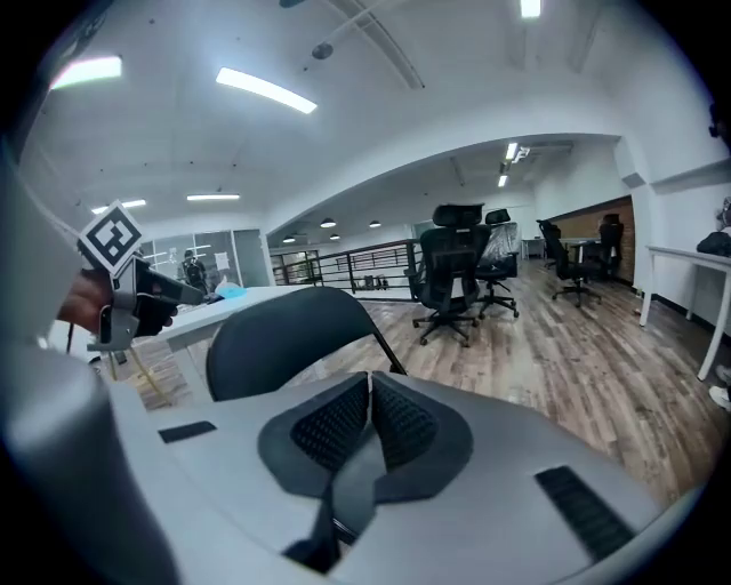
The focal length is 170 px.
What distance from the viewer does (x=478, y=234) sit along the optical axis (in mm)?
1040

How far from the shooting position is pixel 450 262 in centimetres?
117.0

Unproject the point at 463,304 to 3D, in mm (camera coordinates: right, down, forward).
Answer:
(780, 123, 1286)

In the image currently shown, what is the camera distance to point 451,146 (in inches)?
75.77

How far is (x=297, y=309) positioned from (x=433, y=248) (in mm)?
1020

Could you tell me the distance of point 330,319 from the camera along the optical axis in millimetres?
457

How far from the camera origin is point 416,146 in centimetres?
221.1

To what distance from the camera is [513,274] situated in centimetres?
158.5

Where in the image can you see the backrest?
(284, 333)

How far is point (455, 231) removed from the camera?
103.0 cm

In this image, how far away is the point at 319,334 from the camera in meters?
0.42

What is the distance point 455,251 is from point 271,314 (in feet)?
3.85

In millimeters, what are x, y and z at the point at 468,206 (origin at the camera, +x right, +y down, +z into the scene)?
(617, -502, 894)
